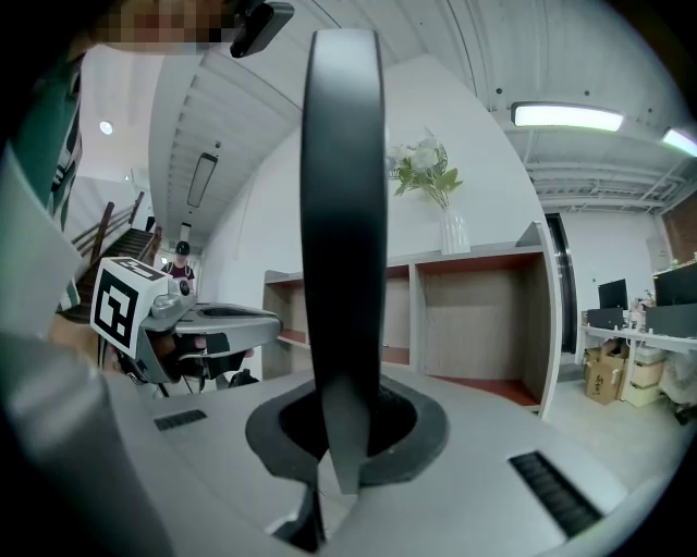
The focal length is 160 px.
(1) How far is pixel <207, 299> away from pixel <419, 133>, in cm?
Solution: about 252.5 cm
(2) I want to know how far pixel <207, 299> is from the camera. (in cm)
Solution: about 168.5 cm
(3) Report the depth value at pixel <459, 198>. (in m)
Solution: about 0.389 m
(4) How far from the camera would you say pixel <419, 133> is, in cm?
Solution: about 47.4 cm
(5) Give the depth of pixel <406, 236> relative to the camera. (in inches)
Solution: about 18.2 in
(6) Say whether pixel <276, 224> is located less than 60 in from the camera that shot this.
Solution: yes
